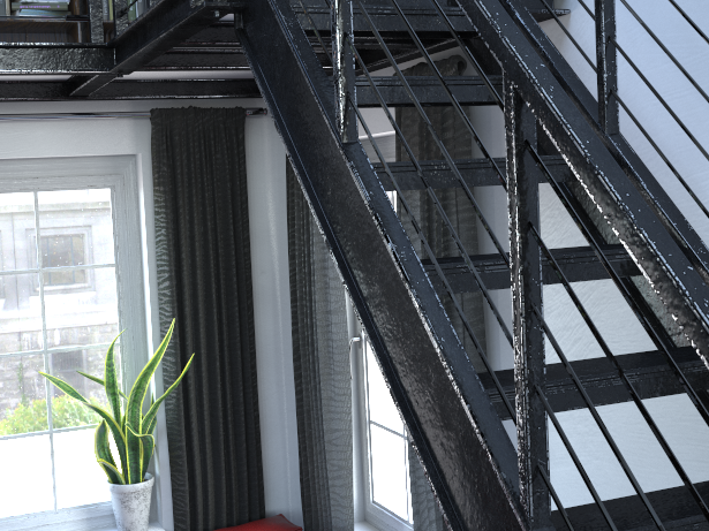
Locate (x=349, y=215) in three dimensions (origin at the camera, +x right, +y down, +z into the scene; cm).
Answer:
(-1, -9, 181)

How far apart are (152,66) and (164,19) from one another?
67 centimetres

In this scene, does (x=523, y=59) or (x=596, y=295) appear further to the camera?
(x=596, y=295)

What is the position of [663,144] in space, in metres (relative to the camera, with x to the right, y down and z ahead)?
(0.69, -0.27, 2.30)

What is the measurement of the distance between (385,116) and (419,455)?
7.06 feet

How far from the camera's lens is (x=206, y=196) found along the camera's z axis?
13.9ft

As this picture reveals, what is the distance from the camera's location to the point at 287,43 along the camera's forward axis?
2.03 meters

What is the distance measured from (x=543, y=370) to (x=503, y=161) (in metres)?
0.70

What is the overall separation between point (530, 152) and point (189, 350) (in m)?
3.11

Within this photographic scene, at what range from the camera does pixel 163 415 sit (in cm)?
434

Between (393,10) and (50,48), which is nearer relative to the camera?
(393,10)

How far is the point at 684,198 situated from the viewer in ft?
7.41

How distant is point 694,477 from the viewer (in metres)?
2.30

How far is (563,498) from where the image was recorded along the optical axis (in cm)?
277

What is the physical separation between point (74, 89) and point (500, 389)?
10.1 ft

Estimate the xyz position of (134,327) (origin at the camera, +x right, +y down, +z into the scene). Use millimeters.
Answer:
(-953, 269, 4394)

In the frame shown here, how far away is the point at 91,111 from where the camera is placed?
4147 millimetres

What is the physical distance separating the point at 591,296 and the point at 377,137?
157cm

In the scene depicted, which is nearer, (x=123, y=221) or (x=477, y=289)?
(x=477, y=289)

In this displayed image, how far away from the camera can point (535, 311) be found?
130cm

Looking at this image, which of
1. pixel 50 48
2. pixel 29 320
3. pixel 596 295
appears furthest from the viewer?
pixel 29 320

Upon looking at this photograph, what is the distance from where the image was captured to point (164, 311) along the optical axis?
424 cm

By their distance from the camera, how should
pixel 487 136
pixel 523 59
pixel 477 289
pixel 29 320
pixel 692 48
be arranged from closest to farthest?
pixel 523 59 < pixel 477 289 < pixel 692 48 < pixel 487 136 < pixel 29 320
